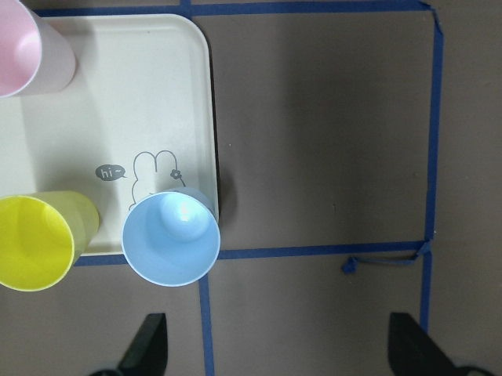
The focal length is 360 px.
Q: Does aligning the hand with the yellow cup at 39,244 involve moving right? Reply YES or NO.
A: NO.
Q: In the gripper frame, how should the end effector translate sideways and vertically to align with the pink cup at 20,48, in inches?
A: You'd move 8.7 inches to the left and 6.5 inches up.
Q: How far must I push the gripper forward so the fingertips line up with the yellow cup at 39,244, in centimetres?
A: About 17.0 centimetres along the axis.
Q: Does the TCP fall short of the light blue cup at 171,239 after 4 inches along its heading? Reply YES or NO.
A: YES.
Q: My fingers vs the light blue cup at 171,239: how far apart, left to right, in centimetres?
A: Probably 9.4 centimetres to the left.
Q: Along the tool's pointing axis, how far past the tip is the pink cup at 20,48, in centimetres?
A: It's 18.1 centimetres.
